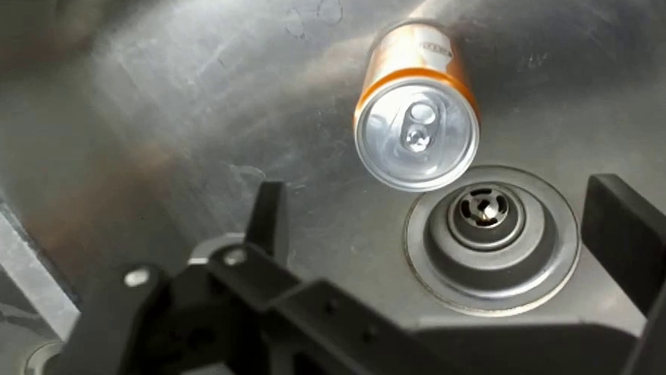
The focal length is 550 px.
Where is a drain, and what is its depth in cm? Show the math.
Location: (484, 293)
Opposite edges: (421, 281), (568, 204)
Apparent span = √((568 - 421)² + (281 - 204)²) = 166 px
Actual span ≈ 10.4 cm
Distance from the camera = focal length × actual span / apparent span = 550 × 10.4 / 166 = 34.5 cm
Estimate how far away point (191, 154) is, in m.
0.36
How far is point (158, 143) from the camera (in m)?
0.35
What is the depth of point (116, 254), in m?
0.28
